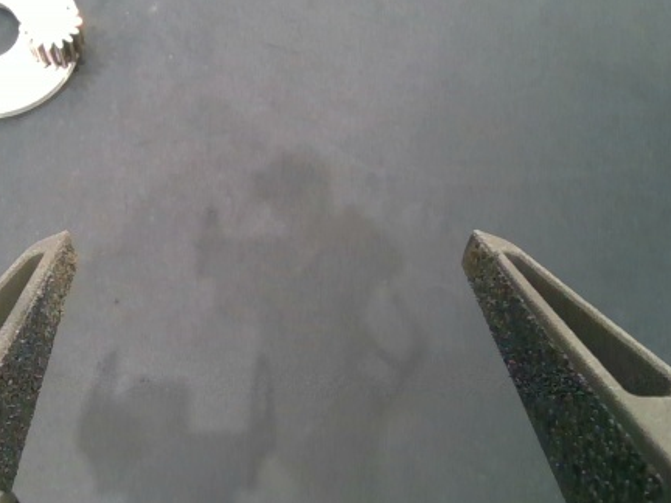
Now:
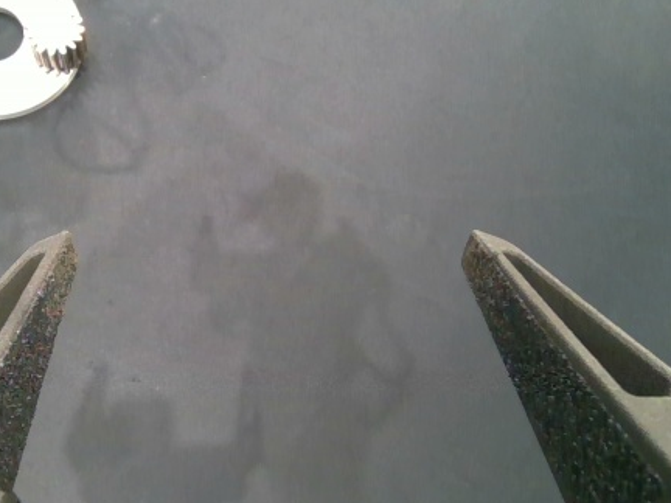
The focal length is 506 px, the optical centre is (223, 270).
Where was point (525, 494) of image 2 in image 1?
[545, 486]
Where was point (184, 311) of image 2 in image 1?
[191, 308]
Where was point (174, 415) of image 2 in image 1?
[185, 414]
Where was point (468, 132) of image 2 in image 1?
[481, 114]
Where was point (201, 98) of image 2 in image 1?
[203, 88]
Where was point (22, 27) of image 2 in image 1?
[17, 21]
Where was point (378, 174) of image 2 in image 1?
[388, 161]
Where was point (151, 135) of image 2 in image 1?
[153, 129]
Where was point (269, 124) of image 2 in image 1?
[274, 113]
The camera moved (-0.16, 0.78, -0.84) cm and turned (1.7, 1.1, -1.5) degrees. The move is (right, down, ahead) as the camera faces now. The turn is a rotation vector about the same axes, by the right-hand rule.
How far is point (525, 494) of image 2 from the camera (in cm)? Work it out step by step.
In image 1: (545, 486)
Lens distortion: small
With the camera's turn undone = (545, 486) rotated by (-1.7, -1.1, 1.5) degrees = (530, 510)
Shift in y = 510 − 494 = 16 px
Pixels from centre = 510 − 270 = 240 px
Depth = (focal length × move down − pixels from centre × move ahead) ÷ shift = (506 × 0.78 − 240 × (-0.84)) ÷ 16 = (394.68 − (-201.6)) ÷ 16 = 596.28 ÷ 16 = 37.3 cm
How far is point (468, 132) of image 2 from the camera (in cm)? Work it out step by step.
In image 1: (481, 114)
Lens distortion: small
With the camera's turn undone = (481, 114) rotated by (-1.7, -1.1, 1.5) degrees = (470, 138)
Shift in y = 138 − 132 = 6 px, too small to triangulate
Depth by eye ≈ 43.6 cm
